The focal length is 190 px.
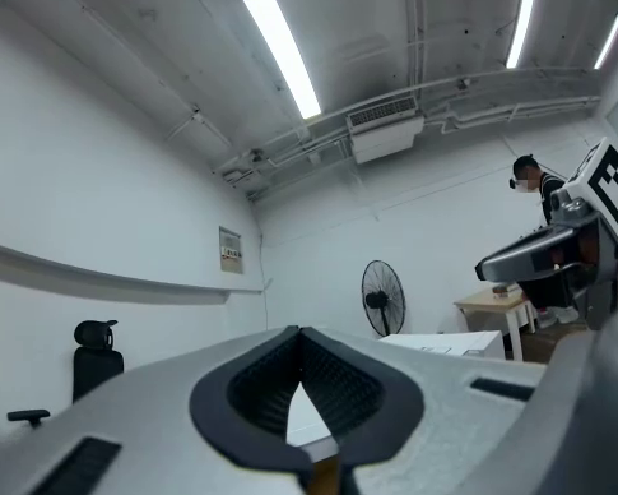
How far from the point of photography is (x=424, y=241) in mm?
2408

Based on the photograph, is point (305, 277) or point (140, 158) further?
point (305, 277)

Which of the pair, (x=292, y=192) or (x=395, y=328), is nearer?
(x=395, y=328)

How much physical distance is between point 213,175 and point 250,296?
5.882 ft

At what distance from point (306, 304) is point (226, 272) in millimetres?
1218

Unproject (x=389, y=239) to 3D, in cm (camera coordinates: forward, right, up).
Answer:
(256.7, 111.7, 10.7)

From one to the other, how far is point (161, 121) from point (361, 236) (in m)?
2.880

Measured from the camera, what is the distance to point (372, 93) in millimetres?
2147

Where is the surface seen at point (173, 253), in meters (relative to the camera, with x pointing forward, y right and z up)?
(1.512, -1.216, -0.066)

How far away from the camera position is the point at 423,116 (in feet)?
6.644

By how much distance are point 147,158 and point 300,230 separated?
2.224 metres

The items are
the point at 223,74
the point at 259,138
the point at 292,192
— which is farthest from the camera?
the point at 292,192

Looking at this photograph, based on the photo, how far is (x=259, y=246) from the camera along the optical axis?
10.420 ft

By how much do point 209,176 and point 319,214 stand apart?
1.692 metres

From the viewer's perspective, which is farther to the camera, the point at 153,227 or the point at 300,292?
the point at 300,292

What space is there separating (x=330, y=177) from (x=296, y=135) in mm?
900

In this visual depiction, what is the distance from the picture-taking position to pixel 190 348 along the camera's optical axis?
5.051ft

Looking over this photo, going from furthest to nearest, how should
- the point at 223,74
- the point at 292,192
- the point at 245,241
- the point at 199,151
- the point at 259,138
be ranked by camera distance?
1. the point at 292,192
2. the point at 245,241
3. the point at 259,138
4. the point at 199,151
5. the point at 223,74

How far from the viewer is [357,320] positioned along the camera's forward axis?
247.4 centimetres

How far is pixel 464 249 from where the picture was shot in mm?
2212

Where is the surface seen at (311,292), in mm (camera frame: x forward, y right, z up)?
(2748, 39, -657)

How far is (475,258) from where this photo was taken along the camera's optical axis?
84.09 inches

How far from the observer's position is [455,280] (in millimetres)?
2183
